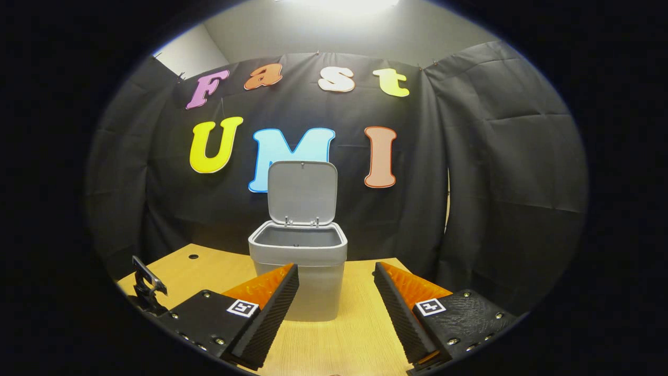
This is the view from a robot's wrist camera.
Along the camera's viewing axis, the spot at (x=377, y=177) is 0.71 m out.
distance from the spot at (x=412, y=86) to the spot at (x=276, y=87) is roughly 0.75 m
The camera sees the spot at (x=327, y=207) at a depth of 0.47 m.
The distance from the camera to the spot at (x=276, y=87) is 0.67 m.
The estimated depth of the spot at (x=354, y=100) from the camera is 0.70 m.
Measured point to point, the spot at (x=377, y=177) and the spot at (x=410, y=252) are 0.48 m apart.
